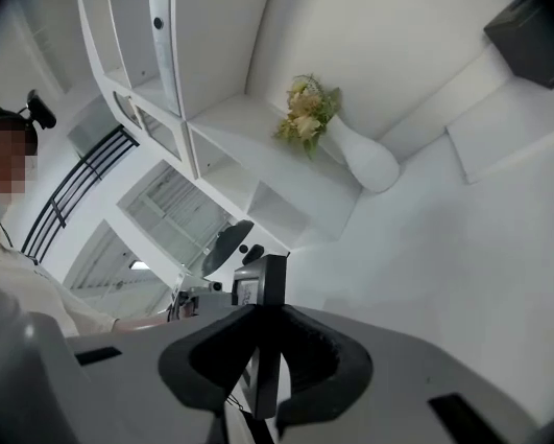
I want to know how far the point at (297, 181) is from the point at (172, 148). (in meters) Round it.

~0.50 m

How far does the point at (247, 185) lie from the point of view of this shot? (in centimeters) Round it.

About 64 cm.

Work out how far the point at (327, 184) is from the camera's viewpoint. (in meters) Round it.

Around 0.42 m.

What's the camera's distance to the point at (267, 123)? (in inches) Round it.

16 in, roughly.

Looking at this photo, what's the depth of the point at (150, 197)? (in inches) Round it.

About 73 in from the camera.

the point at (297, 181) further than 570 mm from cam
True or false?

False

